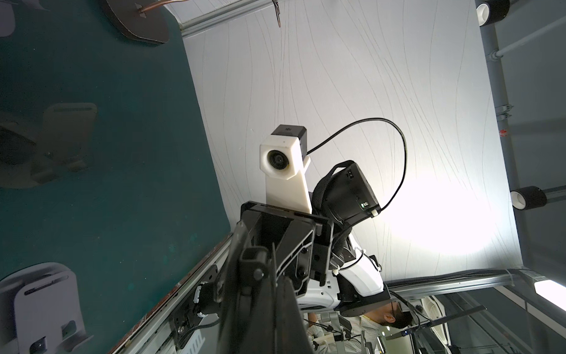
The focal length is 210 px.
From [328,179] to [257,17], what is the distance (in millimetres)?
703

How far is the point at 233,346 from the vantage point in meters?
0.083

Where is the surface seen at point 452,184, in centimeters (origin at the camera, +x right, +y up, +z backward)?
(55.6, -2.3, -70.2)

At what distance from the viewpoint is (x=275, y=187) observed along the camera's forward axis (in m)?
0.203

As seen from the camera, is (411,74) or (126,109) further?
(411,74)

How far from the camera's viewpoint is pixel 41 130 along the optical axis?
0.196m

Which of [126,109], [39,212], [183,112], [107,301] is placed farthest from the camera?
[183,112]

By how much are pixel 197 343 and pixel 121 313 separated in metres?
0.210

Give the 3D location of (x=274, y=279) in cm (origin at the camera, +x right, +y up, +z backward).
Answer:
(-0.4, -4.2, -9.3)

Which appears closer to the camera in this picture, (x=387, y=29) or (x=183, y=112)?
(x=183, y=112)

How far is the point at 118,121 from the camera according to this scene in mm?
383

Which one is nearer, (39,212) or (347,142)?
(39,212)

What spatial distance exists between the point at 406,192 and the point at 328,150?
11.60 inches

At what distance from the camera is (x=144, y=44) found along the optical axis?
0.502 m

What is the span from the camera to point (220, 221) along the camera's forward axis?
69.7 centimetres

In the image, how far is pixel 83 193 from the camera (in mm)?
300

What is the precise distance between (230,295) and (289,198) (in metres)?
0.120

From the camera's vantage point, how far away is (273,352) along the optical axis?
2.41 inches

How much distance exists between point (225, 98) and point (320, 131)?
0.363 metres

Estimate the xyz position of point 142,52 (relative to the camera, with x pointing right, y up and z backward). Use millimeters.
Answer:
(-336, 278, -487)

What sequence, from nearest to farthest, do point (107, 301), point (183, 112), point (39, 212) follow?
point (39, 212) < point (107, 301) < point (183, 112)

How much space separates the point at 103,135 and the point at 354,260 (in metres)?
0.470

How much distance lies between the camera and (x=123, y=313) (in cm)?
32.3
